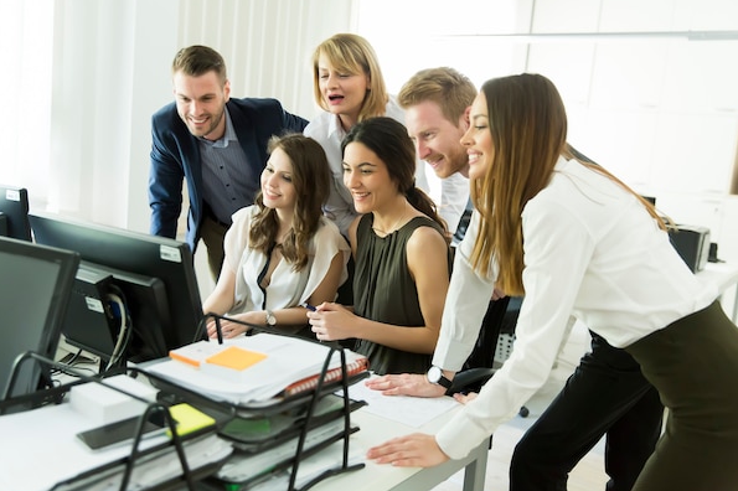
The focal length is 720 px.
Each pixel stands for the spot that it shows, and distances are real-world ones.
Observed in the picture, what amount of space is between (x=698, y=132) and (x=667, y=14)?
961 millimetres

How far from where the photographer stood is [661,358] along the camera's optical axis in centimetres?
125

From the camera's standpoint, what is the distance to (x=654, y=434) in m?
1.93

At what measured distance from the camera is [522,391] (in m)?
1.17

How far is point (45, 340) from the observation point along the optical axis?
0.94 meters

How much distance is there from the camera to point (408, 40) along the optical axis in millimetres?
4888

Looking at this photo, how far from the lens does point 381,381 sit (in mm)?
1444

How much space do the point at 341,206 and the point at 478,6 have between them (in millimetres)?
3809

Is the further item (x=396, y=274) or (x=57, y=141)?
(x=57, y=141)

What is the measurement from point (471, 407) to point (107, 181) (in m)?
2.44

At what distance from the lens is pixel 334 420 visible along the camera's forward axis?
1080 millimetres

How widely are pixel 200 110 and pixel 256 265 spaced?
2.13 feet

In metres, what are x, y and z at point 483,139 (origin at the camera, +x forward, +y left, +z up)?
(1.26, -0.20, 0.19)

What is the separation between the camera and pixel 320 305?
1957 millimetres

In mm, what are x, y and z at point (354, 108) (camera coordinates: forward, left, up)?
(2446, 51, 467)

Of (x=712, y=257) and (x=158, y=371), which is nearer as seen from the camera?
(x=158, y=371)

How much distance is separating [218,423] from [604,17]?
581 cm

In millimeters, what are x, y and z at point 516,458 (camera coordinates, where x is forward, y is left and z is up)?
(1718, -352, -507)

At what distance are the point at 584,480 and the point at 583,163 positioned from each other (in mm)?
1842

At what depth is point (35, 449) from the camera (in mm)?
823

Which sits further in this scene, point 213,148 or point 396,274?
point 213,148

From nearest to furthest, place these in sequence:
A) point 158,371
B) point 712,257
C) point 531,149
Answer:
1. point 158,371
2. point 531,149
3. point 712,257

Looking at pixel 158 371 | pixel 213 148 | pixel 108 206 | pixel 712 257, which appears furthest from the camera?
pixel 712 257
